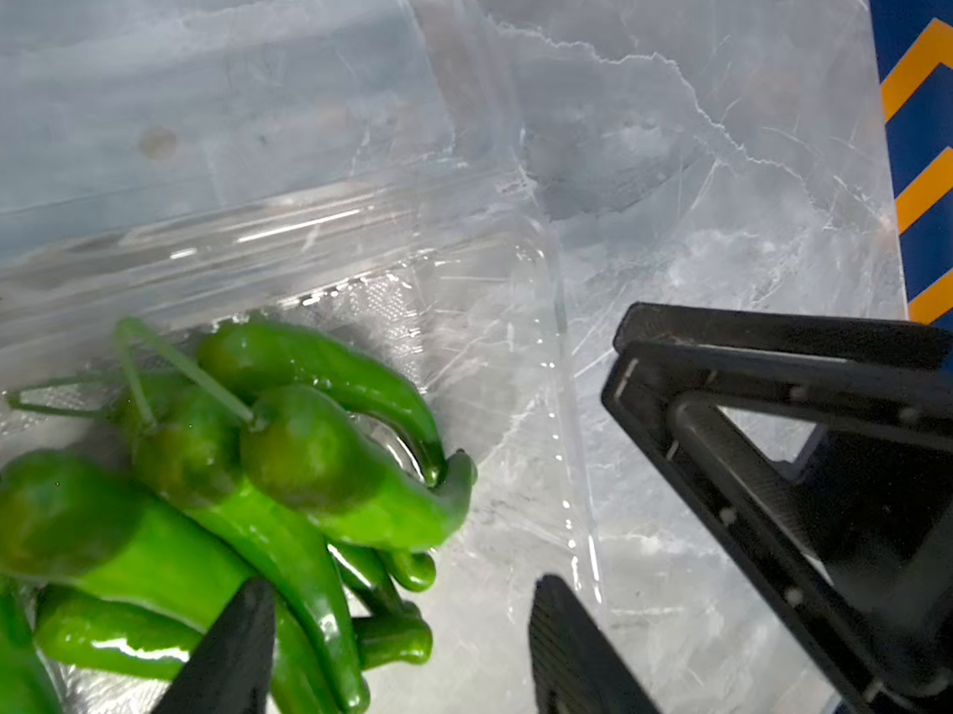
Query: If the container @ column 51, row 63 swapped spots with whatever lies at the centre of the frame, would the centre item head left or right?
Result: left
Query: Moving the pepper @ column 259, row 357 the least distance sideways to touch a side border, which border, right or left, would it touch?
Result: left
